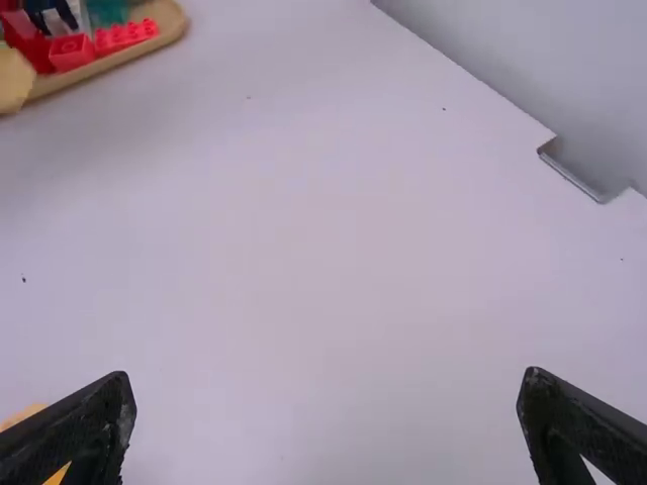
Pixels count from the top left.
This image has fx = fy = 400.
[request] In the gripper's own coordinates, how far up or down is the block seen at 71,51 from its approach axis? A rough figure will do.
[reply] 78 mm up
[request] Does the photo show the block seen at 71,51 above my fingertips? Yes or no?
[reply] yes
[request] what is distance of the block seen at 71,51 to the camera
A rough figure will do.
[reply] 371 mm
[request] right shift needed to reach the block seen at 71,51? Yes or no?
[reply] no
